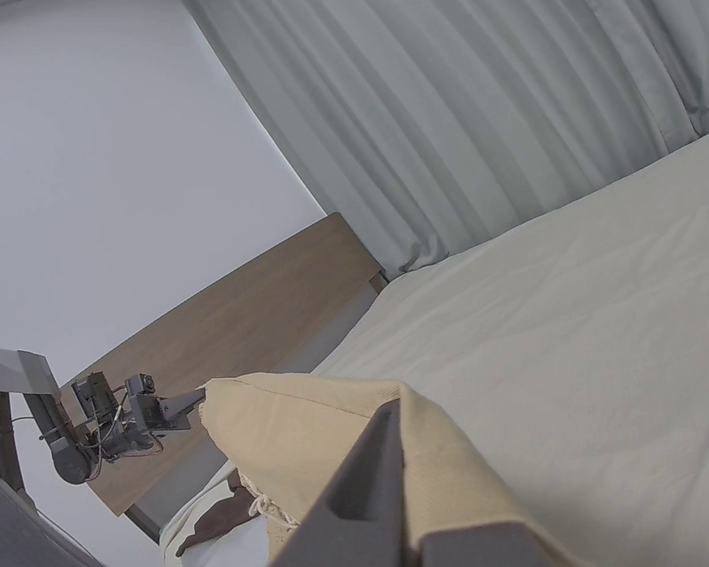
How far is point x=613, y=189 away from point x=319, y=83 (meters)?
1.288 meters.
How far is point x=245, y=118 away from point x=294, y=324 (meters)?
1.140 meters.
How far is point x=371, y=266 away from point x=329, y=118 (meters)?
0.758 meters.
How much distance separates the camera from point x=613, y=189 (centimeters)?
69.9 centimeters.
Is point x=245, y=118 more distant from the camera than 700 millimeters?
Yep.
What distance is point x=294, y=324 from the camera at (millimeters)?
1239 millimeters.
